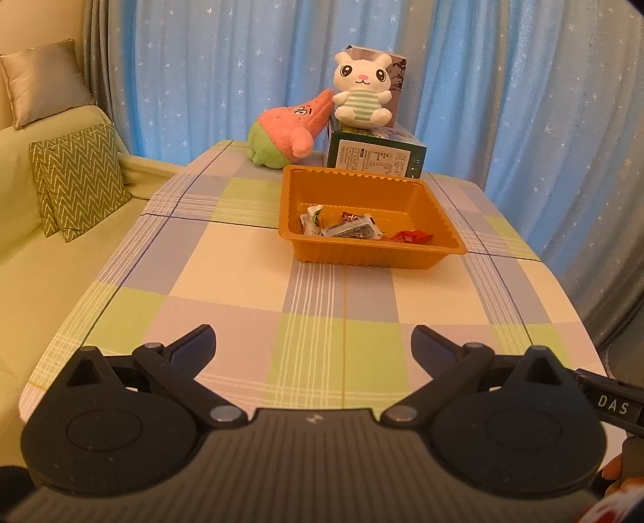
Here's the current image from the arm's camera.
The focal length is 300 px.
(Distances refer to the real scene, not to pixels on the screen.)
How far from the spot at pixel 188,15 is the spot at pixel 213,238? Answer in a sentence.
Between the spot at pixel 213,238 and the spot at pixel 188,15, the distance is 100.8 cm.
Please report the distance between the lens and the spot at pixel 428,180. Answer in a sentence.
From where the picture was taken, the spot at pixel 428,180 is about 76.9 cm away.
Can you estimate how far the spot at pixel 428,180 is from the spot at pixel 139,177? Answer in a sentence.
The spot at pixel 139,177 and the spot at pixel 428,180 sit about 111.4 cm from each other.
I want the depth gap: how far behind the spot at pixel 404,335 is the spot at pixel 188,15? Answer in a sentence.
The extra depth of the spot at pixel 188,15 over the spot at pixel 404,335 is 45.0 cm.
